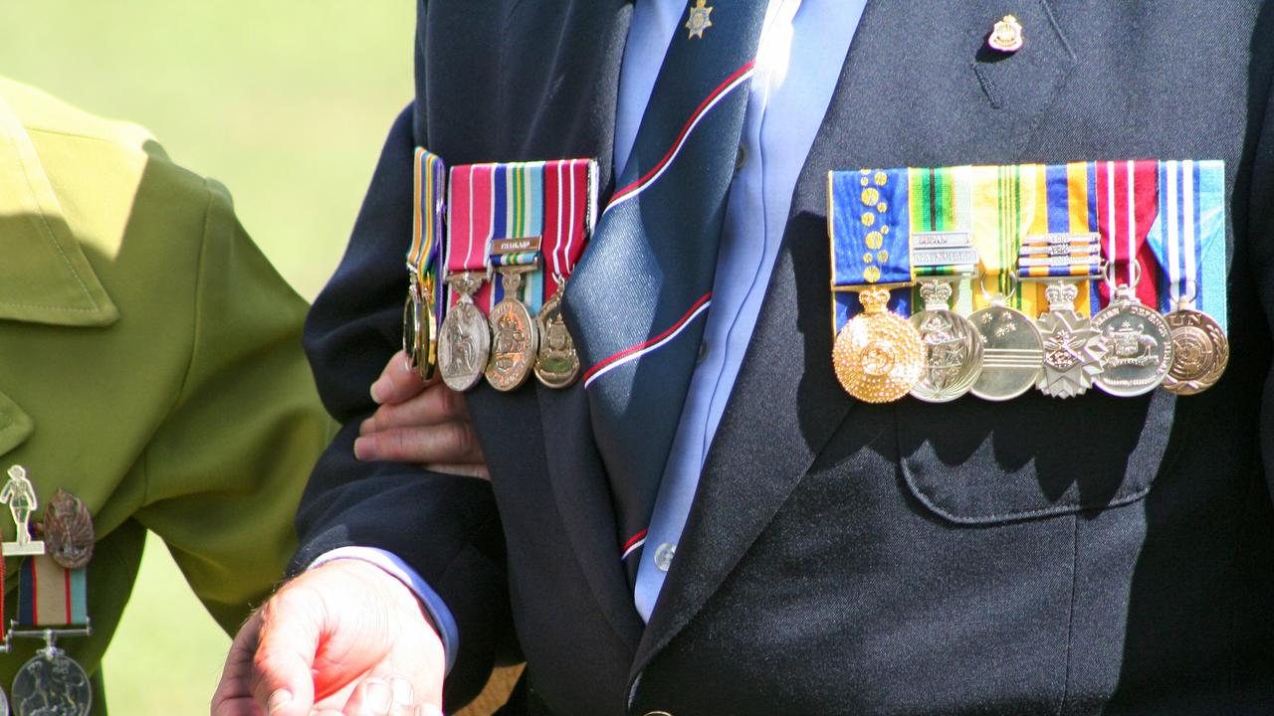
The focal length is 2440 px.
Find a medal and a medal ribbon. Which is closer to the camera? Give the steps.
Medal: at (423, 268), depth ≈ 109.0 cm
Medal ribbon: at (1191, 236), depth ≈ 91.8 cm
Comparison: 91.8 < 109.0
Answer: medal ribbon
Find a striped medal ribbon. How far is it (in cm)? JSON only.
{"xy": [942, 285], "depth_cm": 94.7}
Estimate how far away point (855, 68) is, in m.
0.95
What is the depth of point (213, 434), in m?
1.24
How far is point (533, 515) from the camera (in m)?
1.02
